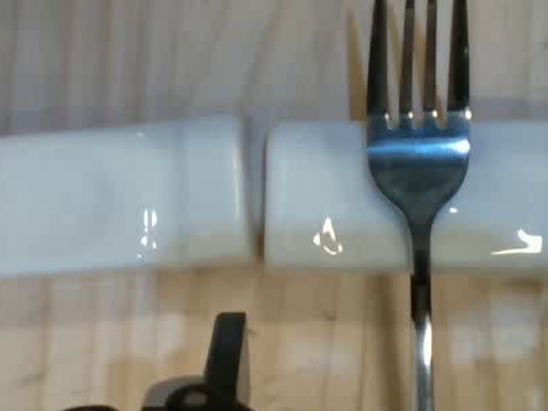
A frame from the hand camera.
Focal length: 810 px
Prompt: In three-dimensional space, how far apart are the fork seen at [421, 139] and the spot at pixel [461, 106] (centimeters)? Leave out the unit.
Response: 1.3

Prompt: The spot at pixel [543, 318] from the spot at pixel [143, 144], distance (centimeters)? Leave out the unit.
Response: 12.4

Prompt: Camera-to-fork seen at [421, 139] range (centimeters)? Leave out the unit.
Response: 21.0

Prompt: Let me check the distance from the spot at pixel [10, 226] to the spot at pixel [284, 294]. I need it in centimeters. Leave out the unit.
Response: 8.1

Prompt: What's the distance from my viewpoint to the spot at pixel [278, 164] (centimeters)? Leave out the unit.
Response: 22.6

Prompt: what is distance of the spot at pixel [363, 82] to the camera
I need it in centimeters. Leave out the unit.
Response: 24.1

